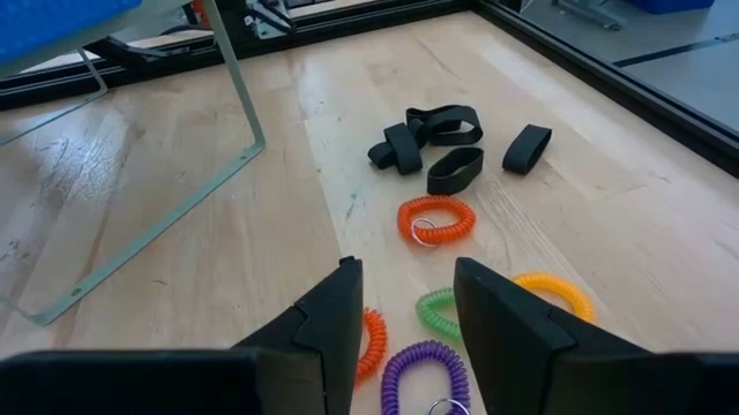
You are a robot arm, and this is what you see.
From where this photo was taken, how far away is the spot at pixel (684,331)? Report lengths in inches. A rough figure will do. Around 8 in.
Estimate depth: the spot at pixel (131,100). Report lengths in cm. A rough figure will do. It's roughly 48 cm from the lens.
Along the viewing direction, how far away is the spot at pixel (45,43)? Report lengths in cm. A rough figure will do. Roughly 19 cm from the viewpoint.
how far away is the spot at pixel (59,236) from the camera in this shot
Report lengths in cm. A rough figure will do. I'd estimate 31 cm.
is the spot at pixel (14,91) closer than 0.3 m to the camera no
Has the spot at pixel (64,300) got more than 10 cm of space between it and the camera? yes
